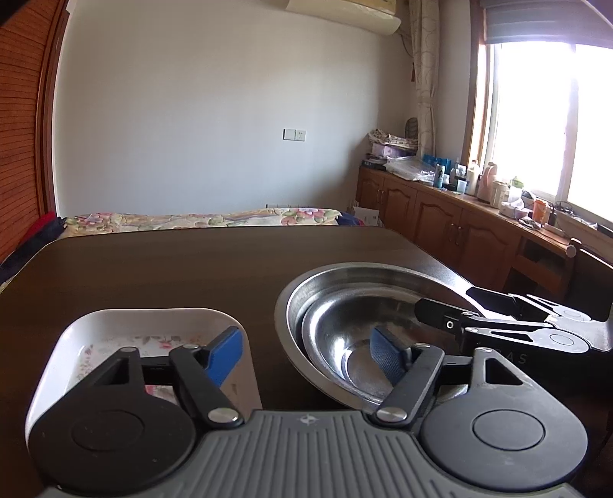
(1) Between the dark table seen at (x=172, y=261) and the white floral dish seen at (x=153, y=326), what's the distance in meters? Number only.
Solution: 0.16
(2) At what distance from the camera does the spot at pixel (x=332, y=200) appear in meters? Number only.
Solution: 2.26
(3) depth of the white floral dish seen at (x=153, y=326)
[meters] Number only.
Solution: 0.19
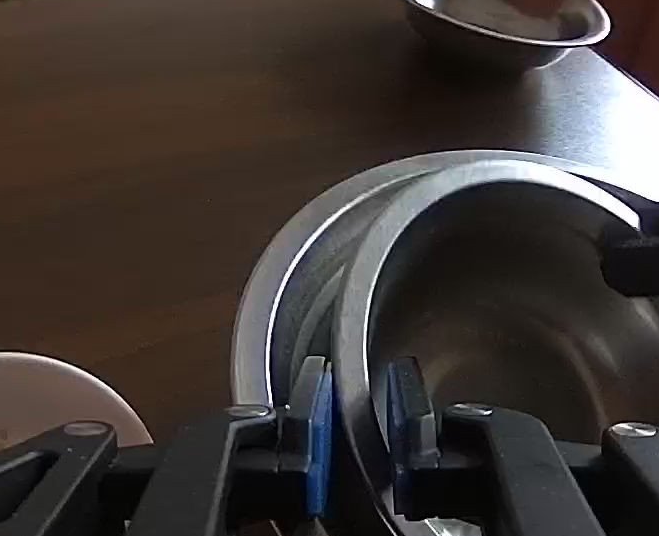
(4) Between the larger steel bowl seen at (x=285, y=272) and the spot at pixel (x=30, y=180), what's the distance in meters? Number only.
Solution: 0.15
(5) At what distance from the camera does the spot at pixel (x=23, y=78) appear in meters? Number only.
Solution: 0.31
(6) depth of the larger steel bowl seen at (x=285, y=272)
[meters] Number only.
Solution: 0.17
